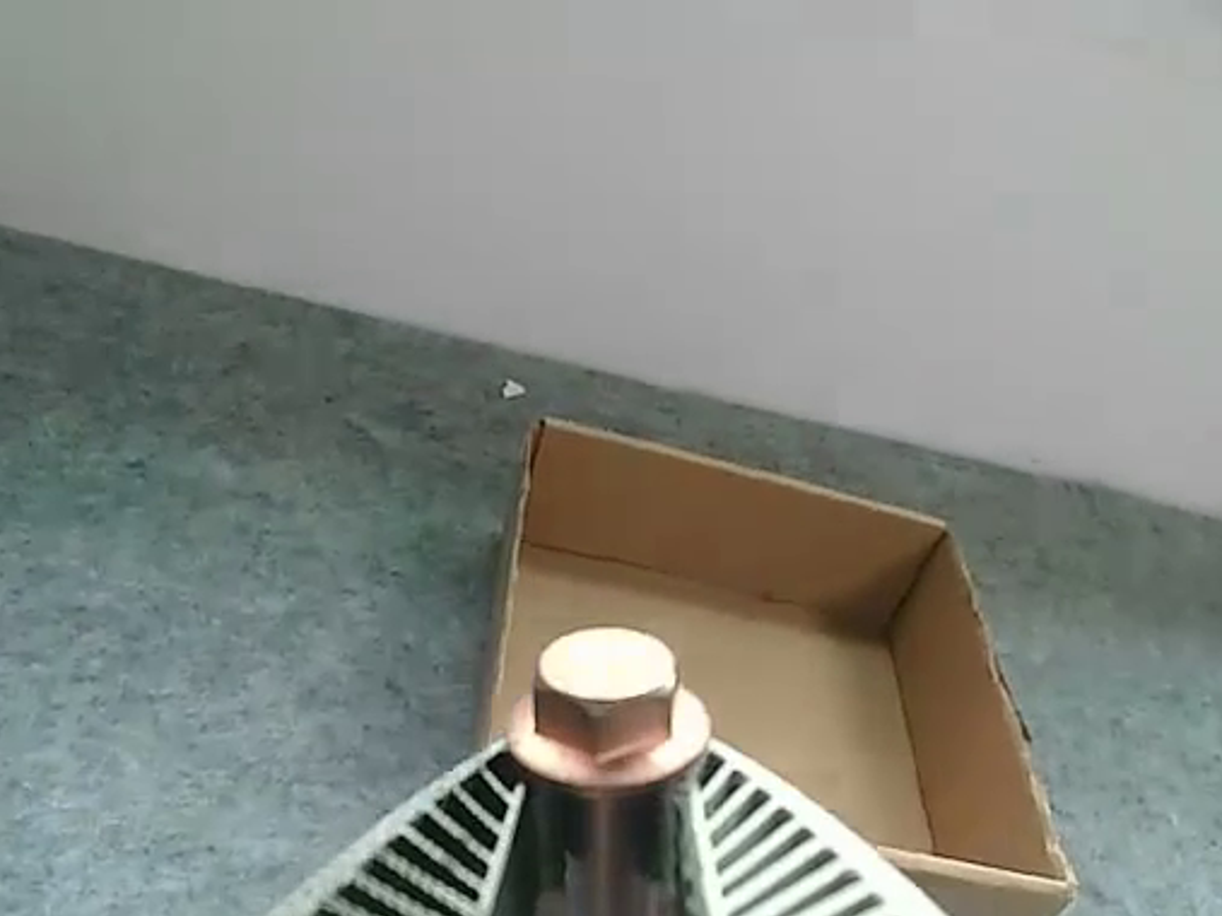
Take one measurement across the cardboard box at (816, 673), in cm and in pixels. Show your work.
Physical span ≈ 18.5 cm
Edge pixels: (511, 539), (1030, 767)
Span in pixels = √((1030 − 511)² + (767 − 539)²) = 567 px
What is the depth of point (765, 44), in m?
0.40
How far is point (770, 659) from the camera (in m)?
0.38
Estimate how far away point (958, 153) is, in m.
0.43
